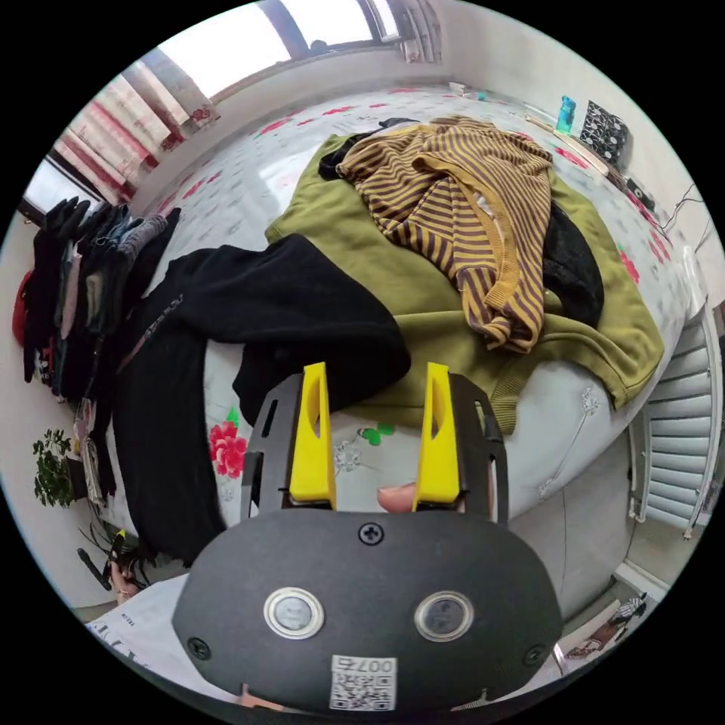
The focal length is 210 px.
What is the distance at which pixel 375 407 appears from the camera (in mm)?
220

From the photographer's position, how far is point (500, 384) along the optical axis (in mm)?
190

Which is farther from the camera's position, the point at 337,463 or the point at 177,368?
the point at 177,368

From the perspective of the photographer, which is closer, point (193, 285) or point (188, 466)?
point (188, 466)

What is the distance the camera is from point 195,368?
279 mm

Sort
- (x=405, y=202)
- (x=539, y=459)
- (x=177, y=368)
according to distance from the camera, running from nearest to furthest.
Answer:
(x=539, y=459), (x=405, y=202), (x=177, y=368)

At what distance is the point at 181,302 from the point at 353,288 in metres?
0.341

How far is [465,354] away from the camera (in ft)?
0.668

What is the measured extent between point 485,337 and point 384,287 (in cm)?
12.6

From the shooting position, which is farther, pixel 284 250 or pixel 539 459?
pixel 284 250

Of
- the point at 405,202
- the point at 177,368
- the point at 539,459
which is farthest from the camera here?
the point at 177,368

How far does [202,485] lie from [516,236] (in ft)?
1.762

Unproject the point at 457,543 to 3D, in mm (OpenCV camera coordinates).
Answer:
(24, 44, 40)

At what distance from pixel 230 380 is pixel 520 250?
410 mm

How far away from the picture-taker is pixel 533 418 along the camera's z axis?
18.5cm

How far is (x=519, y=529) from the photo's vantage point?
165 millimetres

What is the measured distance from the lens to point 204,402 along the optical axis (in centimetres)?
27.0

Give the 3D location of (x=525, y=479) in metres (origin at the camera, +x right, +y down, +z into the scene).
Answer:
(0.177, 0.119, 0.174)

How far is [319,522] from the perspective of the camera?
0.047 m

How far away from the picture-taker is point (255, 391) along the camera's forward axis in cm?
22.6

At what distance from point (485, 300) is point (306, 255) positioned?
0.704 feet

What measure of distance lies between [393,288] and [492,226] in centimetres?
14.9

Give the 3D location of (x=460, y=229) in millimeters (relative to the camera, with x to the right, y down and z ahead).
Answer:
(118, -172, 210)
